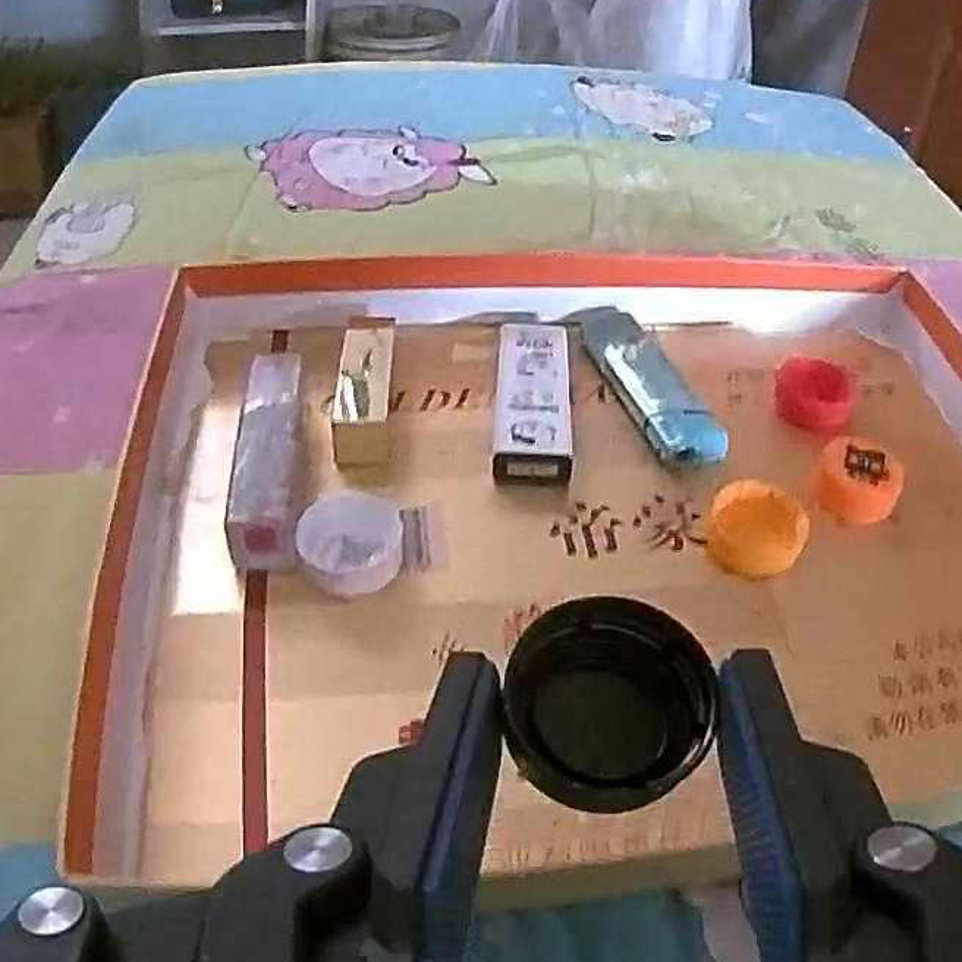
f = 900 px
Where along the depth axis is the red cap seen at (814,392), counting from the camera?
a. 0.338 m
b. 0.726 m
a.
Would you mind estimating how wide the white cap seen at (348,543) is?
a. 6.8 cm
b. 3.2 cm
b.
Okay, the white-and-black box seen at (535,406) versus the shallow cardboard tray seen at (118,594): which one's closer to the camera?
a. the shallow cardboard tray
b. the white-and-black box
a.
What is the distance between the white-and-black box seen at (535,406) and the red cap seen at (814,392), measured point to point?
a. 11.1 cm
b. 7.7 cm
a.
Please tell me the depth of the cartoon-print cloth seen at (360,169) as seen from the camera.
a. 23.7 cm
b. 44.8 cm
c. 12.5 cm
b.
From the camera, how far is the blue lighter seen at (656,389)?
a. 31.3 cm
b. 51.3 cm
a.
